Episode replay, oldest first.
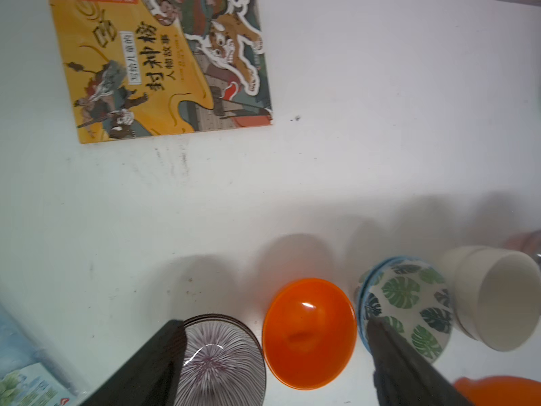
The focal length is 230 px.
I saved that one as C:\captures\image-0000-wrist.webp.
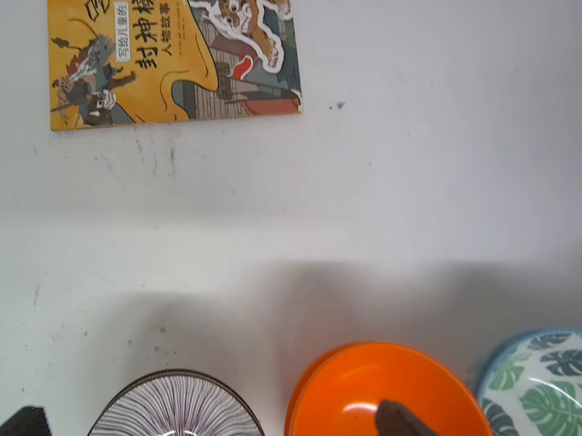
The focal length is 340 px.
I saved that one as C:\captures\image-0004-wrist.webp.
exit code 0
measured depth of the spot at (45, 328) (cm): 23.6
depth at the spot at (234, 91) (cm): 31.2
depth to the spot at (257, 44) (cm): 32.6
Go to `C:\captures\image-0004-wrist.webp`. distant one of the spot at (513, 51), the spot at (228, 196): spot at (513, 51)
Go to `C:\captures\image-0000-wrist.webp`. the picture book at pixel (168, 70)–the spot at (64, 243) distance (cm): 22.2
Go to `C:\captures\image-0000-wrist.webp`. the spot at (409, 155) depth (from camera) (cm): 34.9
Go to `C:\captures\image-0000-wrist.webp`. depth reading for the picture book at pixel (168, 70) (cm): 28.2
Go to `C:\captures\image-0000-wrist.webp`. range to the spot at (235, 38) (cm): 29.6
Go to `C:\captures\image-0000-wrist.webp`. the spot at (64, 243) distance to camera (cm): 26.4
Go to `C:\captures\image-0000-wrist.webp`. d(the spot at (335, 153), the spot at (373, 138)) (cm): 6.7
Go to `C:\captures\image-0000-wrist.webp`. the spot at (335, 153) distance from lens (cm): 32.7
